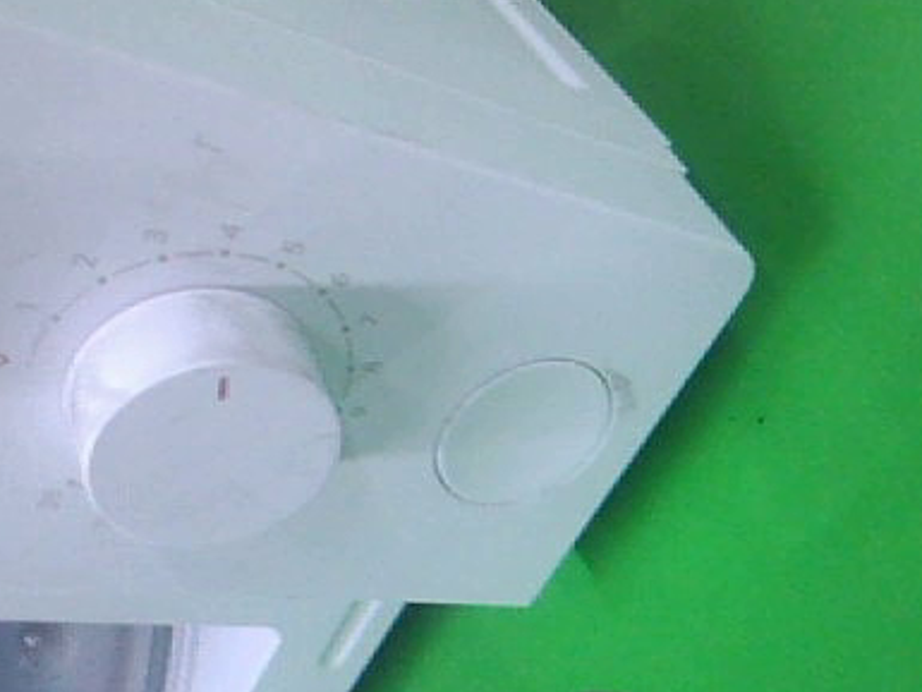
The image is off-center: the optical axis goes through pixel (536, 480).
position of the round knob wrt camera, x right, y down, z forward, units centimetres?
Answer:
(-4.5, -0.8, 16.3)
